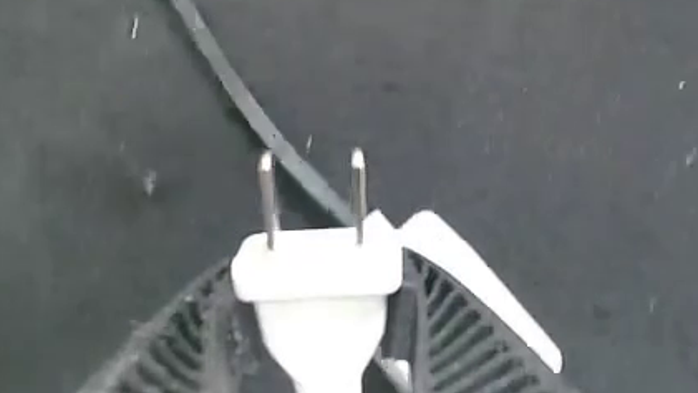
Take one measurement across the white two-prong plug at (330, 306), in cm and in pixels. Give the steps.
Real span ≈ 2.4 cm
Edges: (234, 283), (386, 320)
Apparent span = √((386 - 234)² + (320 - 283)²) = 156 px
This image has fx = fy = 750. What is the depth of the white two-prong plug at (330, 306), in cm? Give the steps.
Depth = focal length × real span / apparent span = 750 × 2.4 / 156 = 11.5 cm
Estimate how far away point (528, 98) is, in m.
0.212
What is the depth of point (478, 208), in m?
0.201
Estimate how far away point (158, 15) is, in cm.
19.0
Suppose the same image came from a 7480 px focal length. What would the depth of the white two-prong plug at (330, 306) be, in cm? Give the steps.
Depth = focal length × real span / apparent span = 7480 × 2.4 / 156 = 115.1 cm
